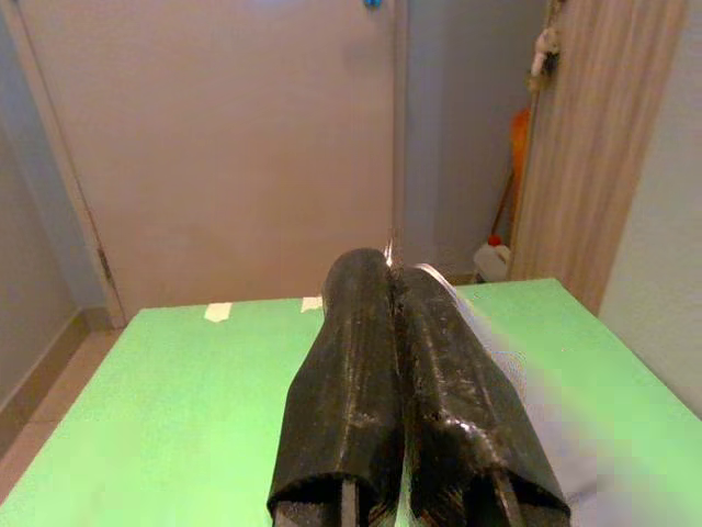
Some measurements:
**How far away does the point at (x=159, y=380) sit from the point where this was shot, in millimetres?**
The point at (x=159, y=380) sits about 490 mm away.

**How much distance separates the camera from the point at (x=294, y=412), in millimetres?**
The camera is 61 mm from the point at (x=294, y=412).

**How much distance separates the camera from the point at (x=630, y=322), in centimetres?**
It's roughly 50.4 cm from the lens.

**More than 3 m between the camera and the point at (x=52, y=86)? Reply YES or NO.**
NO

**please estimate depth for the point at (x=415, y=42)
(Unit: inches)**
Around 41.9 in.

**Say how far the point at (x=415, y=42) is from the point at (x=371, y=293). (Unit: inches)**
Estimated: 44.6 in.

